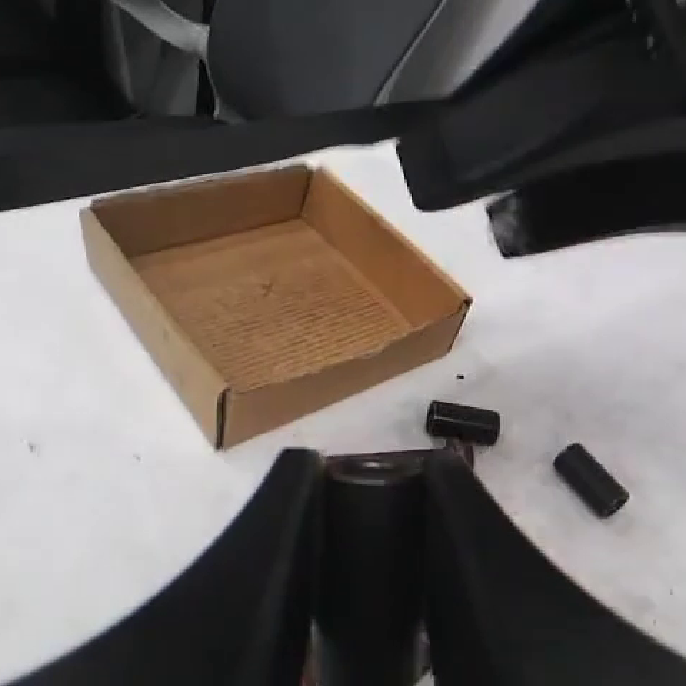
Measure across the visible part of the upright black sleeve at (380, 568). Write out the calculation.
Real size ≈ 1.5 cm
Endpoints: (320, 564), (423, 571)
Size in the image = sqrt((423 - 320)^2 + (571 - 564)^2) = 103 px
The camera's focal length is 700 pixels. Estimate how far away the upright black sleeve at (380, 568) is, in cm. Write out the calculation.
Distance = focal length * real size / size in the image = 700 * 1.5 / 103 = 10.2 cm
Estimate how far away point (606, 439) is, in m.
0.404
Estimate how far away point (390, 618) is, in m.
0.102
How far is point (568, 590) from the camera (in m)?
0.076
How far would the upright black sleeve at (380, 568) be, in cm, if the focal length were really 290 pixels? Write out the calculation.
Distance = focal length * real size / size in the image = 290 * 1.5 / 103 = 4.2 cm
